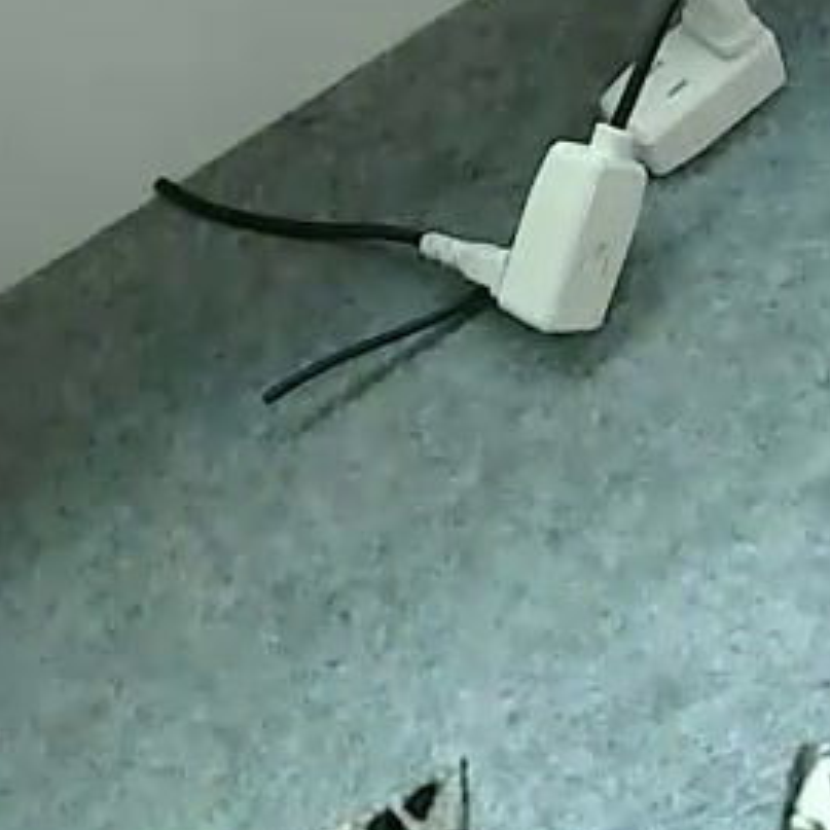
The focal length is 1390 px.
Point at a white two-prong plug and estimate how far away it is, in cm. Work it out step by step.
Location: (556, 273)
Endpoints: (528, 198), (607, 308)
Apparent size = √((607 - 528)² + (308 - 198)²) = 135 px
Real size ≈ 3.8 cm
Depth = focal length × real size / apparent size = 1390 × 3.8 / 135 = 39.1 cm
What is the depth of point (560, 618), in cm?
37.9
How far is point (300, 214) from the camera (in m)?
0.481
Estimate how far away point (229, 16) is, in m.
0.484
